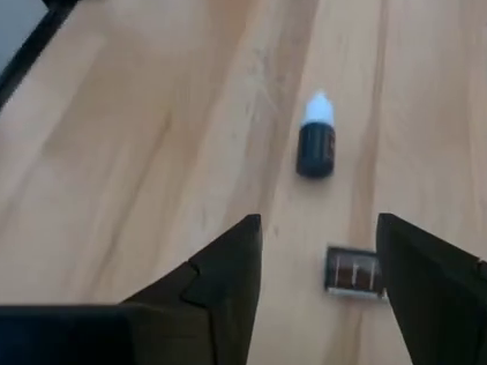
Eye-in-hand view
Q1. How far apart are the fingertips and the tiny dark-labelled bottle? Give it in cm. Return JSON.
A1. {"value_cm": 7.4}

